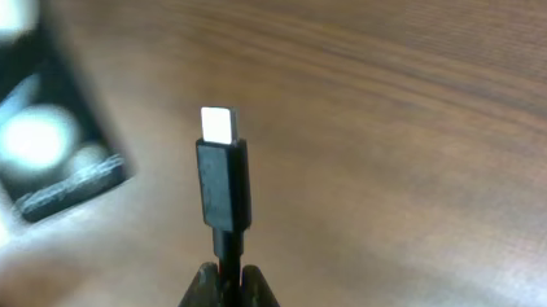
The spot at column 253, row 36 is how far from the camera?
Approximately 31.0 cm.
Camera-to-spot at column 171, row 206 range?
Estimated at 34.6 cm.
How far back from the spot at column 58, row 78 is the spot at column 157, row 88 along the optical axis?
My estimate is 12.4 cm.
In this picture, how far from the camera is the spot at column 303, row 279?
Somewhere near 32.4 cm.
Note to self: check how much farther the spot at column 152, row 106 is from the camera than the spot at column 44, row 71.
Just about 13.1 cm.
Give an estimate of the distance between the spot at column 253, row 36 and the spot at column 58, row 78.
Around 14.7 cm, point to point.
